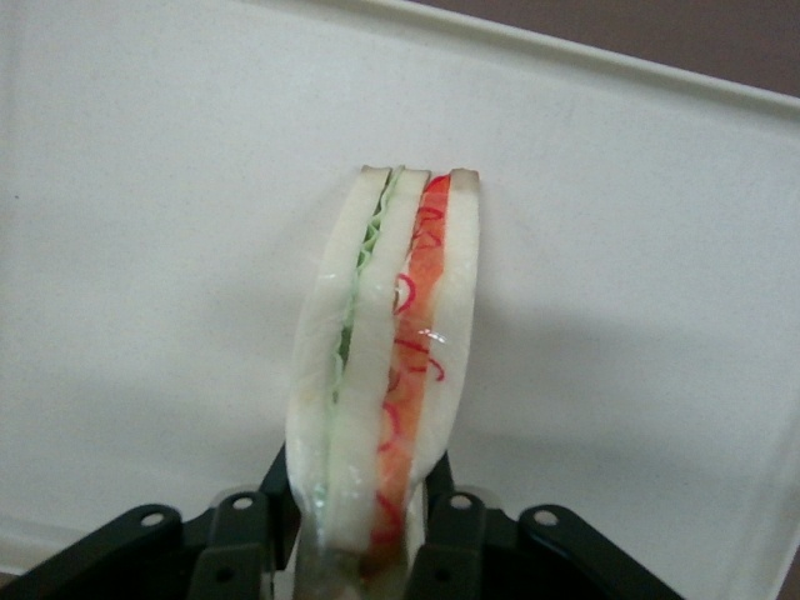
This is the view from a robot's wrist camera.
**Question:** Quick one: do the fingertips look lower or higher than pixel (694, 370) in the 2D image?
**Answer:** lower

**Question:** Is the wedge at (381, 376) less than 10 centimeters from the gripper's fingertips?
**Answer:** yes

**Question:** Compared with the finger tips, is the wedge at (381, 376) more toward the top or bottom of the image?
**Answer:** top

